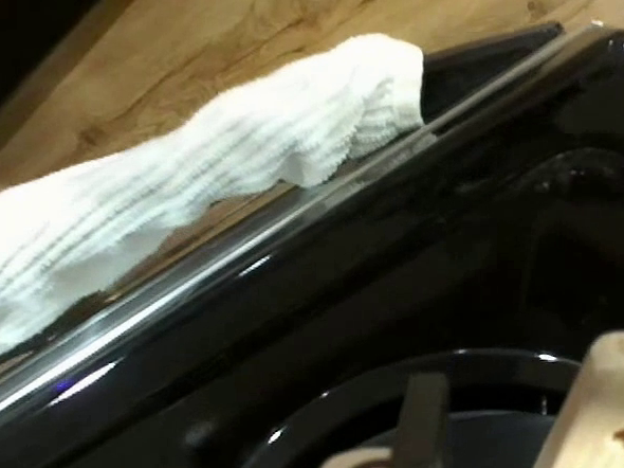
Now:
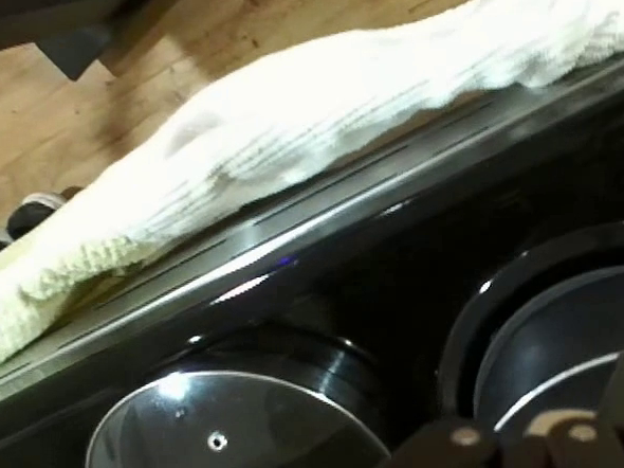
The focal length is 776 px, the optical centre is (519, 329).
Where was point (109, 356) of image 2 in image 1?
out of view
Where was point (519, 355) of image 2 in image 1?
out of view
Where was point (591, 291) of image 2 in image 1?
hidden
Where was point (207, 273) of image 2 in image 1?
out of view
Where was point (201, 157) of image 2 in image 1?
out of view
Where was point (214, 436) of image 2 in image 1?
out of view
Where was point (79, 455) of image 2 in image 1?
out of view
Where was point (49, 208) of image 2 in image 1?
out of view
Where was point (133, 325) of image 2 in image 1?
out of view
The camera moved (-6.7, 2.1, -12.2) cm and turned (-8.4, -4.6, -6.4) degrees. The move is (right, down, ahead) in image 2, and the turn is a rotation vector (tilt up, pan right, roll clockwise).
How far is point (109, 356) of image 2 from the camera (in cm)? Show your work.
Same point in image 1: out of view, so can't triangulate
Estimated depth ~ 48.2 cm
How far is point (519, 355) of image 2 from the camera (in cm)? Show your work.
Same point in image 1: out of view, so can't triangulate
Estimated depth ~ 41.2 cm
